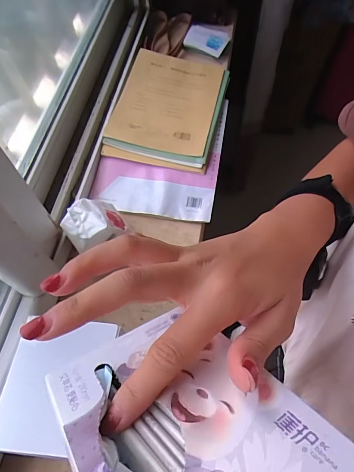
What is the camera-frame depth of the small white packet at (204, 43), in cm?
74.1
